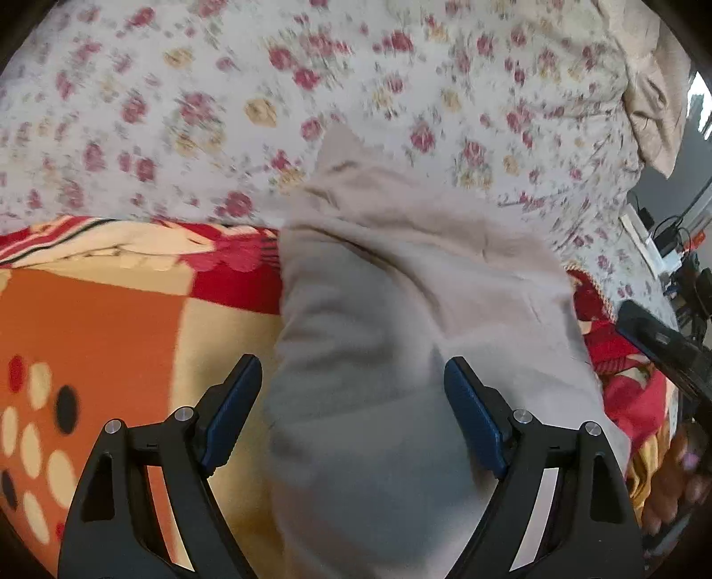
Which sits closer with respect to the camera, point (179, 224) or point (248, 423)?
point (248, 423)

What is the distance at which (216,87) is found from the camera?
154 millimetres

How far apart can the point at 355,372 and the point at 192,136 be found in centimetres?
21.2

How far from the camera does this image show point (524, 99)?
22.8cm

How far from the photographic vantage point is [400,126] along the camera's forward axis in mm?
207

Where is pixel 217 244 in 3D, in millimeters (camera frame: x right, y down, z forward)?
(-116, -42, 214)

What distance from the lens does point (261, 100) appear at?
0.17 meters

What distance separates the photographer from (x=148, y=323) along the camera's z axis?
156 millimetres

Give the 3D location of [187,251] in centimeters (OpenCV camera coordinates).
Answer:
(-14.1, -3.6, 20.3)

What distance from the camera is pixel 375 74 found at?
0.18 m

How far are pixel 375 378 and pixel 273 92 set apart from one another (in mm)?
217

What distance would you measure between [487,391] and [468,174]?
0.23 meters

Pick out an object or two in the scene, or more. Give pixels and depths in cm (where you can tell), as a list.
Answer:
- beige garment [401, 312]: 12.9 cm
- blanket [111, 334]
- floral sheet [178, 112]: 15.3 cm

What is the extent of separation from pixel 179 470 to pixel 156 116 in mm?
246

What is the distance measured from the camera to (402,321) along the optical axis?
0.415 ft

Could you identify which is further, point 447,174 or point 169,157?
point 447,174

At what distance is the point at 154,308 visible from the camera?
0.16 meters

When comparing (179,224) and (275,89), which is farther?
(179,224)
